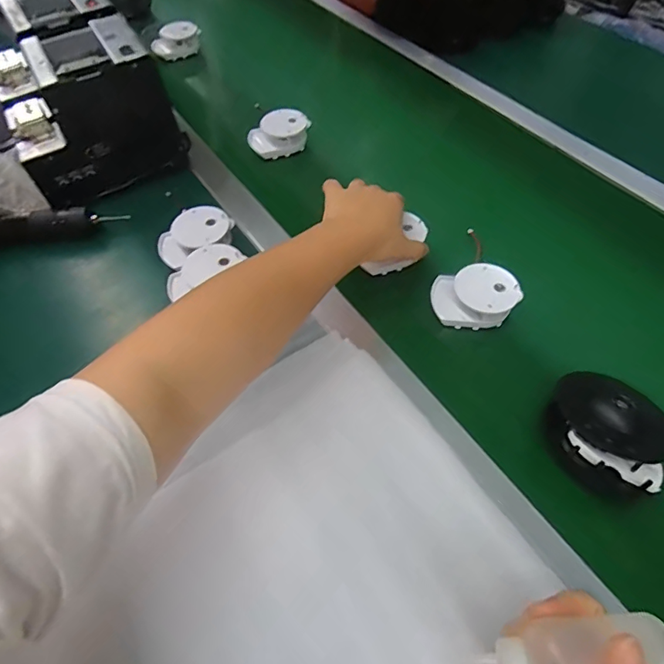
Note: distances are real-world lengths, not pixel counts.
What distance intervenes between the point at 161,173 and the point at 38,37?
196 mm

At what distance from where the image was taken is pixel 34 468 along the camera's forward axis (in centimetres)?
20.1

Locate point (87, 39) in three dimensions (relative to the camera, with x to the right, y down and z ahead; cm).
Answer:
(-29.3, -35.1, 55.2)

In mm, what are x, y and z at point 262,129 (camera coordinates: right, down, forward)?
(-98, -284, 646)

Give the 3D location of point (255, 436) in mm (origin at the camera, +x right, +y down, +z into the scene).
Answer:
(-66, 91, 399)

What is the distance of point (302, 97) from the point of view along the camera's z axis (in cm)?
113.6

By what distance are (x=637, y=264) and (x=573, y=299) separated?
15.0 centimetres

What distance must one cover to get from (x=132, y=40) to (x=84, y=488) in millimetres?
534

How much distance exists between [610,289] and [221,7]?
141.8cm

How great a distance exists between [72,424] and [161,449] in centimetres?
6.0

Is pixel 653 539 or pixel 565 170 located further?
pixel 565 170

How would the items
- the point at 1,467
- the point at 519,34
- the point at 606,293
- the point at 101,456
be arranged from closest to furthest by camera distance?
the point at 1,467 → the point at 101,456 → the point at 519,34 → the point at 606,293

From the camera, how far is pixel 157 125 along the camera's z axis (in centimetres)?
56.4

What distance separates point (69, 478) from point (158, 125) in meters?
0.485

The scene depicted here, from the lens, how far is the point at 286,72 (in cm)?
116.2

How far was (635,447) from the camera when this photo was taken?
0.364 m

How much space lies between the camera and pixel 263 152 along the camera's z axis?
63.1 cm

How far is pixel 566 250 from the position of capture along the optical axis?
1.100 metres

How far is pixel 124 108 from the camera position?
1.747 feet

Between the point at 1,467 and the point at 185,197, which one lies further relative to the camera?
the point at 185,197

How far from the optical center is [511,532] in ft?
1.088

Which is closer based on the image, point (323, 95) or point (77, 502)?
point (77, 502)

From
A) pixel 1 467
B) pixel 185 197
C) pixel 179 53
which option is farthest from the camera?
pixel 179 53
